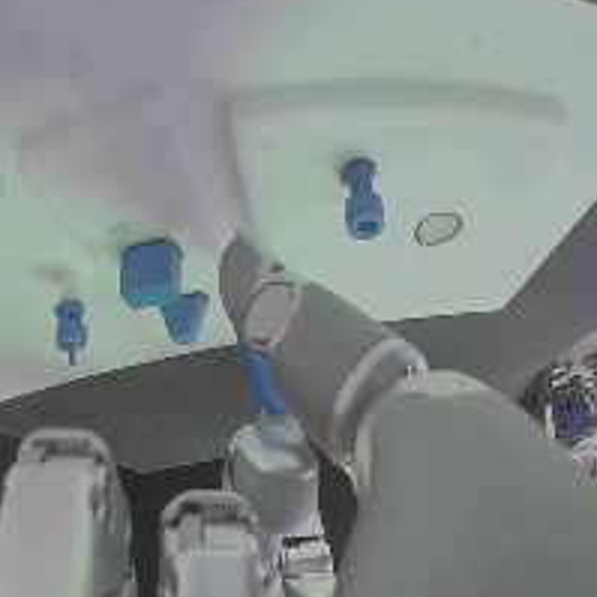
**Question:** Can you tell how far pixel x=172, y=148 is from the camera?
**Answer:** 12.8 centimetres

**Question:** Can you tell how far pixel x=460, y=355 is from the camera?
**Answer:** 35.0 centimetres

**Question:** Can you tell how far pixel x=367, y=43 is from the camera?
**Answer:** 10.9 centimetres

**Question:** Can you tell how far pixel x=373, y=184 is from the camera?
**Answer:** 14.9 centimetres

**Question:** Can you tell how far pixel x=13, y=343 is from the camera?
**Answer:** 21.1 centimetres

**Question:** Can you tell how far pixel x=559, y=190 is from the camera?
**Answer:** 15.7 centimetres

